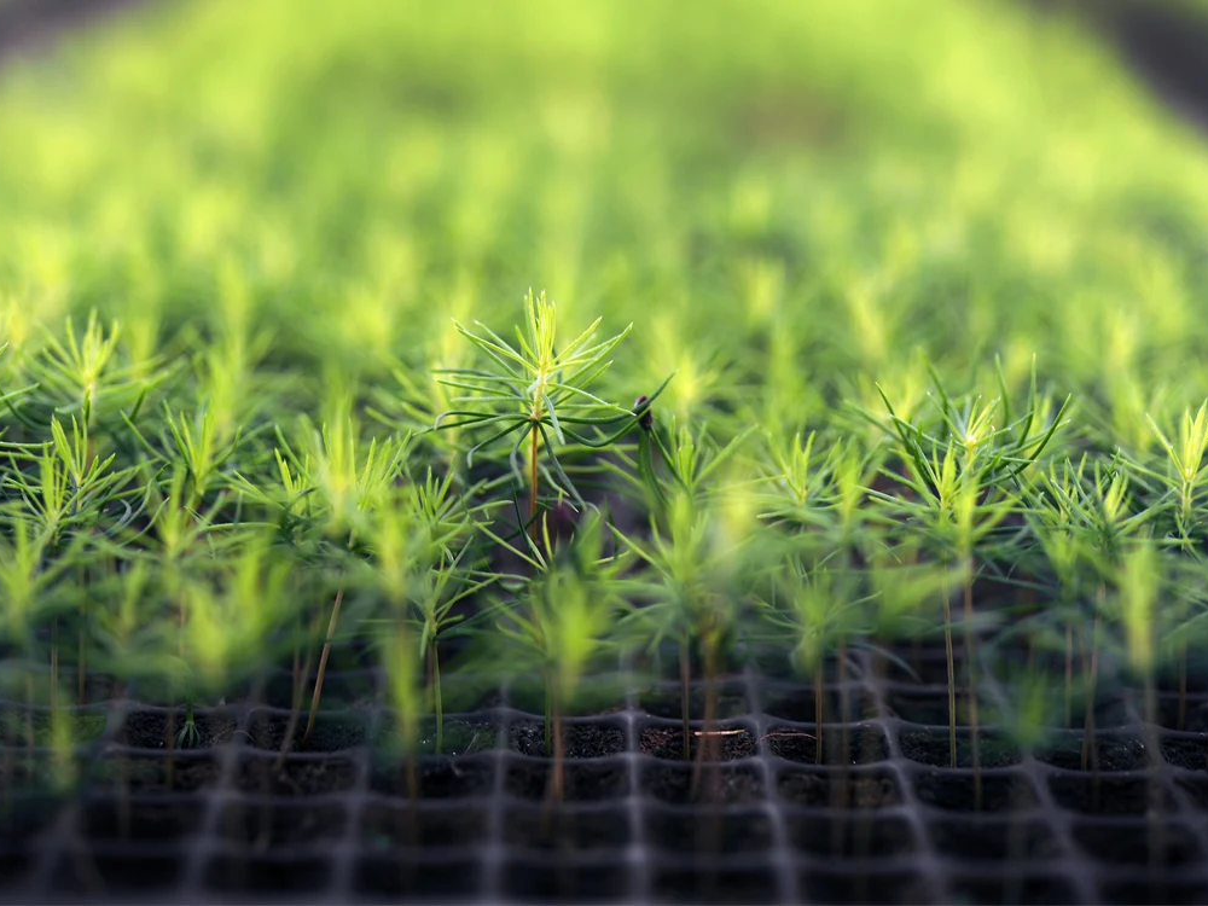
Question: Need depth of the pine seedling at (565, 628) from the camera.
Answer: Its depth is about 40.0 centimeters.

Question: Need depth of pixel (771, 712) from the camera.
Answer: Its depth is about 47.8 centimeters.

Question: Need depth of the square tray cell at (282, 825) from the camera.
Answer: Its depth is about 41.8 centimeters.

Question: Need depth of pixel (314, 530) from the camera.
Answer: Its depth is about 44.1 centimeters.

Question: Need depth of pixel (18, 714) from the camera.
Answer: Its depth is about 44.5 centimeters.

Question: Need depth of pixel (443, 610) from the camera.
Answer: Its depth is about 42.9 centimeters.

